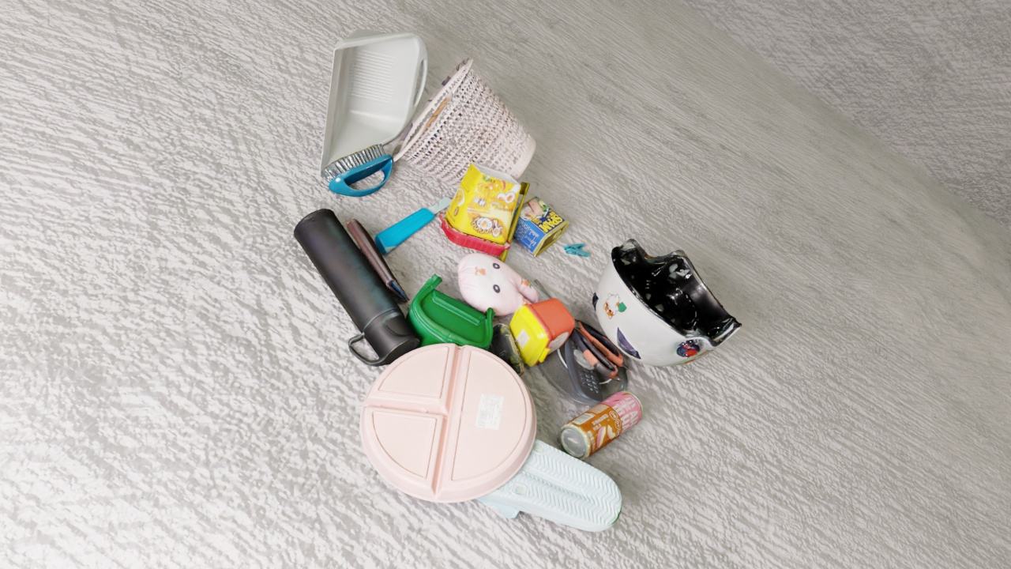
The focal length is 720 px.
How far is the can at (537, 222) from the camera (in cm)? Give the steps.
Opposite edges: (522, 205), (559, 237)
True size parallel to the image plane ~ 8.9 cm
Apparent size = sqrt((559 - 522)**2 + (237 - 205)**2) = 49 px
Distance from the camera = focal length * true size / apparent size = 720 * 8.9 / 49 = 130.8 cm
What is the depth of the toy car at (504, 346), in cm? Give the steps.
Opposite edges: (496, 324), (519, 375)
True size parallel to the image plane ~ 8.5 cm
Apparent size = sqrt((519 - 496)**2 + (375 - 324)**2) = 56 px
Distance from the camera = focal length * true size / apparent size = 720 * 8.5 / 56 = 109.3 cm
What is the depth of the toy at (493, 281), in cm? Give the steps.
Opposite edges: (467, 254), (536, 302)
True size parallel to the image plane ~ 13.7 cm
Apparent size = sqrt((536 - 467)**2 + (302 - 254)**2) = 84 px
Distance from the camera = focal length * true size / apparent size = 720 * 13.7 / 84 = 117.4 cm
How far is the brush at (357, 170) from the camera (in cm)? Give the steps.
Opposite edges: (328, 186), (392, 160)
True size parallel to the image plane ~ 11.6 cm
Apparent size = sqrt((392 - 328)**2 + (186 - 160)**2) = 69 px
Distance from the camera = focal length * true size / apparent size = 720 * 11.6 / 69 = 121.0 cm
